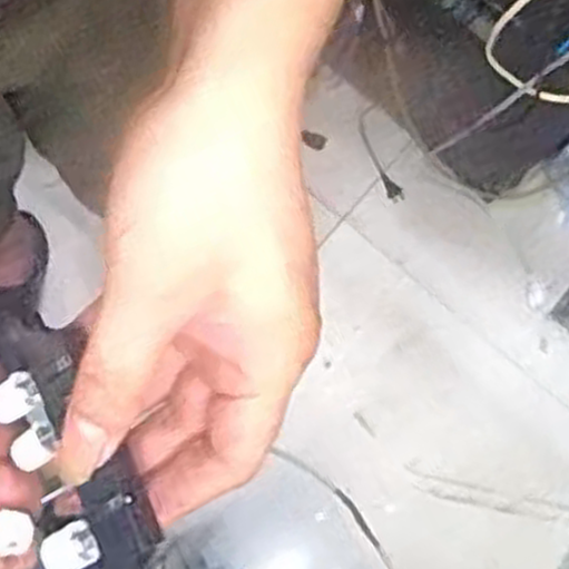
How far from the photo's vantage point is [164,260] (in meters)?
0.263

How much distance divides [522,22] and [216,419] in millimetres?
838

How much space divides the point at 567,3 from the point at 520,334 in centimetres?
65.5

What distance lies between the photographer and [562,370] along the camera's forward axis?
4.726 ft

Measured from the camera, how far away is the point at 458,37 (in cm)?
110.0

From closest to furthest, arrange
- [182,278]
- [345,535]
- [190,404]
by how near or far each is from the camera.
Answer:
[182,278]
[190,404]
[345,535]

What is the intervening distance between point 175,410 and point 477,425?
112.0cm

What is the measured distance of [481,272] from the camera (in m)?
1.505

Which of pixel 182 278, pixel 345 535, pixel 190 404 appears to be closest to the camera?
pixel 182 278

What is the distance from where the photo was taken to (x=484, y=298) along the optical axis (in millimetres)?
1505

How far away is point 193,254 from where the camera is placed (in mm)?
263

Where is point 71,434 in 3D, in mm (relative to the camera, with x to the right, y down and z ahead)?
(-67, 47, 281)

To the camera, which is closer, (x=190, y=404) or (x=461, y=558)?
(x=190, y=404)

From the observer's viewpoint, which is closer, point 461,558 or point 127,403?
point 127,403

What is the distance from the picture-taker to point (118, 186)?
26.3 centimetres

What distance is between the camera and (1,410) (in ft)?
1.005

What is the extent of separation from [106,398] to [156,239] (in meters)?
0.051

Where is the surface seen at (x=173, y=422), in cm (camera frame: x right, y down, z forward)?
(-3.9, 4.7, 31.2)

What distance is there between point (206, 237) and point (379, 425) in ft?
3.892

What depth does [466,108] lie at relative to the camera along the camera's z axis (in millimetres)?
1133

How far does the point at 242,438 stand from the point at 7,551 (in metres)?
0.092

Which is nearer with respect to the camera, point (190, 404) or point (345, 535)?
point (190, 404)

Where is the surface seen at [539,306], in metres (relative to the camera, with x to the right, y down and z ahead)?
(0.404, 0.030, 1.455)
